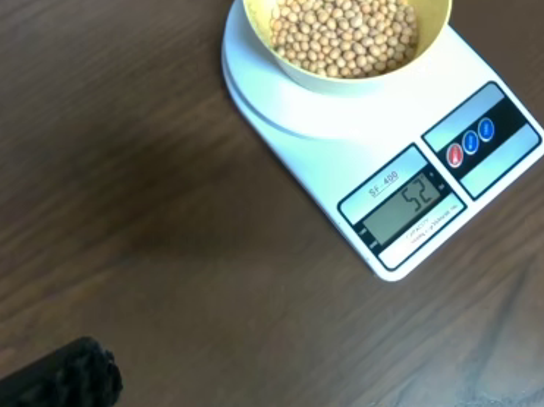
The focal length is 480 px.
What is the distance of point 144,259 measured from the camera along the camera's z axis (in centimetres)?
32.3

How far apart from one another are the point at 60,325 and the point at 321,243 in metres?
0.17

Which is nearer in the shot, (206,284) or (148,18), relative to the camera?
(206,284)

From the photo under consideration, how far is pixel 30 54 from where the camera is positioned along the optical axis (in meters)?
0.37

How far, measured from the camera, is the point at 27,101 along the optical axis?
14.16 inches

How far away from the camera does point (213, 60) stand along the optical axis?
1.161ft

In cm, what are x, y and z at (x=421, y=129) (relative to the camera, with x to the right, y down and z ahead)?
(9.9, -4.9, 30.3)

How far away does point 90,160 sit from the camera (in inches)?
13.53

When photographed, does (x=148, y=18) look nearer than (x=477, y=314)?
No

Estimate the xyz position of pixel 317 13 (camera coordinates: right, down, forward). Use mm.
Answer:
(29, -120, 298)

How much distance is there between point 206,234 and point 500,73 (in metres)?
0.24

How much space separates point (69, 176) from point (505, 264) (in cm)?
29.7

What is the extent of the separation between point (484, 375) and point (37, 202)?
1.021 feet

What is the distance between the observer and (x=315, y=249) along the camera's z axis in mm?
312

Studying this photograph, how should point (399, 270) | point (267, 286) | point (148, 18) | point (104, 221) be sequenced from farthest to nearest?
point (148, 18) > point (104, 221) > point (267, 286) > point (399, 270)

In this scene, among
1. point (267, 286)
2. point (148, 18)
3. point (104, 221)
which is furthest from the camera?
point (148, 18)

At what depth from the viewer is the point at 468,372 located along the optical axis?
11.15 inches

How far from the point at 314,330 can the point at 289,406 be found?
1.86 inches

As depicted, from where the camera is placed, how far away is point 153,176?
13.23 inches

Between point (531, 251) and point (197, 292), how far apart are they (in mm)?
221

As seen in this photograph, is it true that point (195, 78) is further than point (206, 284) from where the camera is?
Yes

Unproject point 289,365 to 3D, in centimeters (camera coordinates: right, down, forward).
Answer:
(1.2, 10.0, 29.7)

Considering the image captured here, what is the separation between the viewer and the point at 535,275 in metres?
0.29
